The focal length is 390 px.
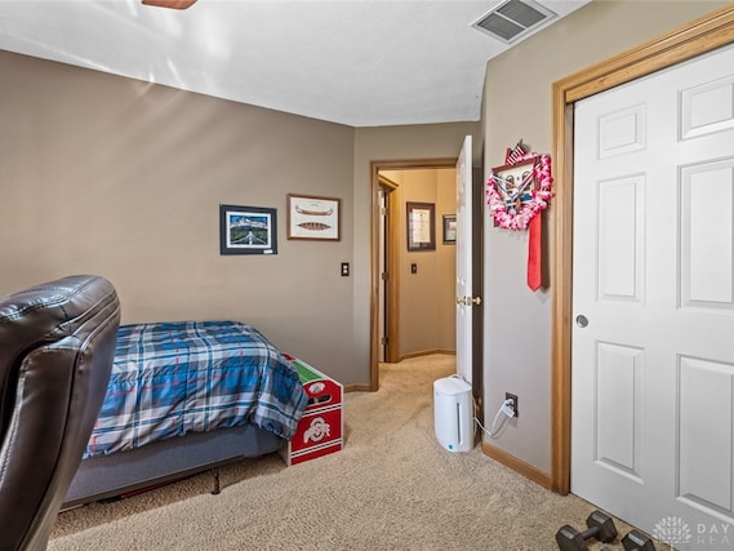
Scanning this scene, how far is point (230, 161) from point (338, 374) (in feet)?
6.41

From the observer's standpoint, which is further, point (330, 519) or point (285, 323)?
point (285, 323)

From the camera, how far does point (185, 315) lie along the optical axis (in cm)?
284

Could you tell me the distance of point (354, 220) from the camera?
3.46 metres

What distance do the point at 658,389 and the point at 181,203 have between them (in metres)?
2.98

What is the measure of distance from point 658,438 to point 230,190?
9.66 ft

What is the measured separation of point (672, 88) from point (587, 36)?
0.49 metres

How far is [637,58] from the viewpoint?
1.54 meters

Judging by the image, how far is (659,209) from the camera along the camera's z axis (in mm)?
1522

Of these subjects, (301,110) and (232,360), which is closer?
(232,360)

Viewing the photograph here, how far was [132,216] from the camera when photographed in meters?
2.67

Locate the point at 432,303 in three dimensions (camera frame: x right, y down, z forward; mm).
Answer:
(822, 352, 4781)

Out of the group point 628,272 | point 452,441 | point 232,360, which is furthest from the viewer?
point 452,441

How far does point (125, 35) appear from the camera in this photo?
7.00 ft

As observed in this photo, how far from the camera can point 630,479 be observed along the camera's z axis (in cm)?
166

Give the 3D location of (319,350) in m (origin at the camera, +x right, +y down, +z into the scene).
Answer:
(-0.40, 0.64, 3.35)

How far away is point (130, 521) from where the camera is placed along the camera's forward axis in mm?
1782

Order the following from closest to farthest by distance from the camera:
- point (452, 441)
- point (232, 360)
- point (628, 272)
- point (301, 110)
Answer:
point (628, 272)
point (232, 360)
point (452, 441)
point (301, 110)

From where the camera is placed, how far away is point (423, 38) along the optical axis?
2.08 metres

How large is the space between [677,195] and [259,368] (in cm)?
199

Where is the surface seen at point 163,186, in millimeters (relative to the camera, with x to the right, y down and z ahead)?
(-1404, -616, 2751)

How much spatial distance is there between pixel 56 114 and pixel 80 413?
255 centimetres
